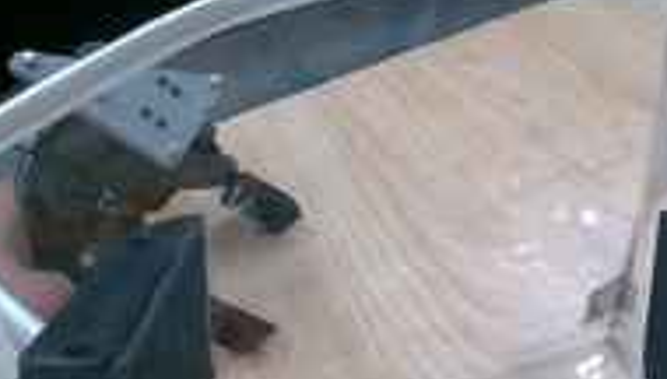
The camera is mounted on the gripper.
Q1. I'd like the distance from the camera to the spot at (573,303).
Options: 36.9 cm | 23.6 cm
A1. 36.9 cm

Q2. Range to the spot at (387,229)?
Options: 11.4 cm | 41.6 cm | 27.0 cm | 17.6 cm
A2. 41.6 cm

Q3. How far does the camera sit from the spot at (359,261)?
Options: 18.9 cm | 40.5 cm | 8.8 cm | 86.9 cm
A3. 40.5 cm

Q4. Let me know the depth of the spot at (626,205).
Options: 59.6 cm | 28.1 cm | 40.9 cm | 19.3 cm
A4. 40.9 cm

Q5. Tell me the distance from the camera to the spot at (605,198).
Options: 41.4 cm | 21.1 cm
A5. 41.4 cm

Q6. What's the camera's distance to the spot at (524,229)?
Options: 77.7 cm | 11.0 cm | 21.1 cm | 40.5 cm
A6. 40.5 cm

